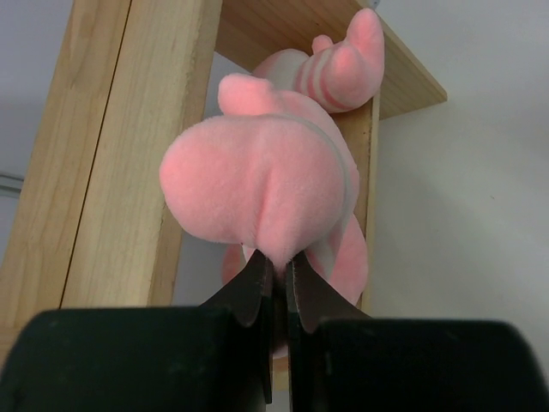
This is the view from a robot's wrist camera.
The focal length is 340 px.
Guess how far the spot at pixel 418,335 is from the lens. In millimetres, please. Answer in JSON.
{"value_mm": 32}
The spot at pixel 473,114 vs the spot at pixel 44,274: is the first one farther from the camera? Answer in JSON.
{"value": true}
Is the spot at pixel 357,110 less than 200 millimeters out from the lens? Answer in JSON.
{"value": false}
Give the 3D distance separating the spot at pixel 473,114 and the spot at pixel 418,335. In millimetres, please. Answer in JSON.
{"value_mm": 562}
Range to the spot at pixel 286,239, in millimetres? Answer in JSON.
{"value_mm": 110}
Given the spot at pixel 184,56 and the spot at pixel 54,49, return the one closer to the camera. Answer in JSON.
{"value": "spot at pixel 184,56"}
